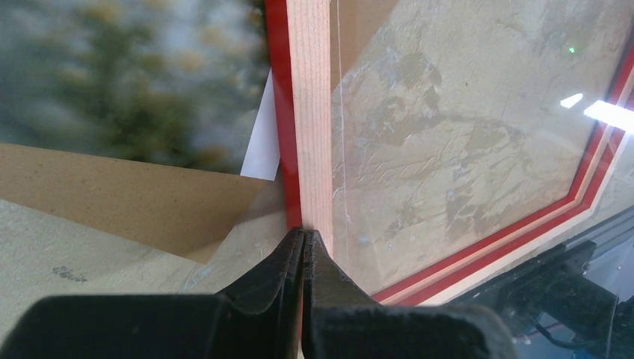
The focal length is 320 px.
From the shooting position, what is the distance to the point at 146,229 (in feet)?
0.437

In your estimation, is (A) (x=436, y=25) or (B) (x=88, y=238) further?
(A) (x=436, y=25)

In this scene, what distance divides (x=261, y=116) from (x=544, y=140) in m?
0.250

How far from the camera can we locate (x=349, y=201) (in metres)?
0.186

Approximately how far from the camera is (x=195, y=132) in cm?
12.4

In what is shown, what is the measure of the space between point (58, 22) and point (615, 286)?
0.842 meters

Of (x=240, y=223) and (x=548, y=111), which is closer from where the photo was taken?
(x=240, y=223)

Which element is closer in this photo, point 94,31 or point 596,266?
point 94,31

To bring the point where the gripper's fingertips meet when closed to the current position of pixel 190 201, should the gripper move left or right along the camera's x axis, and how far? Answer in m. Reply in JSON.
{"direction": "left", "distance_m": 0.048}

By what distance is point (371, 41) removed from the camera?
15.0 cm

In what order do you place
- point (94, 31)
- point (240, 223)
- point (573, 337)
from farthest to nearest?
point (573, 337) → point (240, 223) → point (94, 31)

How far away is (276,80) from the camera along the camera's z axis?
0.128 meters

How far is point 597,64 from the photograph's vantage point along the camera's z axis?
0.259 m

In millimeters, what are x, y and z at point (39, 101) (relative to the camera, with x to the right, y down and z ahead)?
(-87, -25, 98)

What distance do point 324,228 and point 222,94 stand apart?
79 mm

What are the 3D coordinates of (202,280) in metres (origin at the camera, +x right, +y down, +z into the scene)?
(-0.059, 0.048, 0.159)

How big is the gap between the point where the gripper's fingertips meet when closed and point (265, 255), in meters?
0.035

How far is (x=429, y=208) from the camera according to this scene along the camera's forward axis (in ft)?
0.743

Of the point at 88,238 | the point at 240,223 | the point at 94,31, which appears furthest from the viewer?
the point at 240,223

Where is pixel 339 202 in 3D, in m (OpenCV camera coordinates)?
(0.010, 0.011, 0.182)

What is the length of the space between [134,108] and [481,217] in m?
0.258

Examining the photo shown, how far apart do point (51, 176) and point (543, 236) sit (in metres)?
0.397

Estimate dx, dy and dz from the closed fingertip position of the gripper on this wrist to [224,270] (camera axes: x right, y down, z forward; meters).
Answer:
(-0.041, 0.020, 0.014)

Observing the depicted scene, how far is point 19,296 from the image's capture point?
12.1 cm

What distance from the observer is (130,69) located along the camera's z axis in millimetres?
105

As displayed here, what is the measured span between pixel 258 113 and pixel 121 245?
0.079 metres

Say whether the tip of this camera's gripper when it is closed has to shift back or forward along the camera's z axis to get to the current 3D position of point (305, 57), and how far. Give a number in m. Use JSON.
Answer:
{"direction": "back", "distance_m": 0.027}
